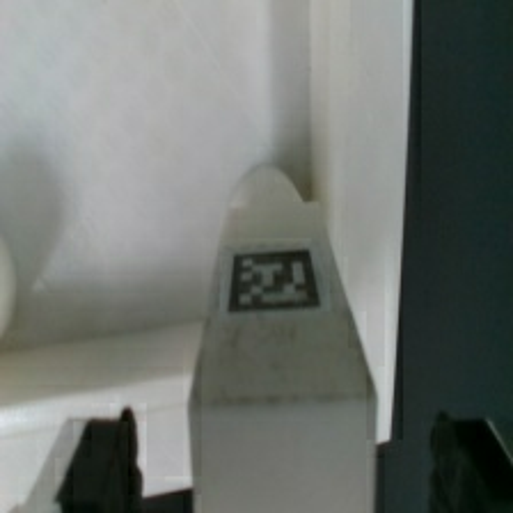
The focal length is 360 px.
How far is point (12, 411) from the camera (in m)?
0.12
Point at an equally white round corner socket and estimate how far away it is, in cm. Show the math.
Location: (266, 188)
Endpoints: (237, 186), (294, 186)
Apparent span = 294 - 237 = 57 px
True span: about 2.2 cm
Depth = focal length * true span / apparent span = 360 * 2.2 / 57 = 13.9 cm
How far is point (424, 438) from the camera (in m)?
0.18
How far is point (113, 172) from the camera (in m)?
0.14
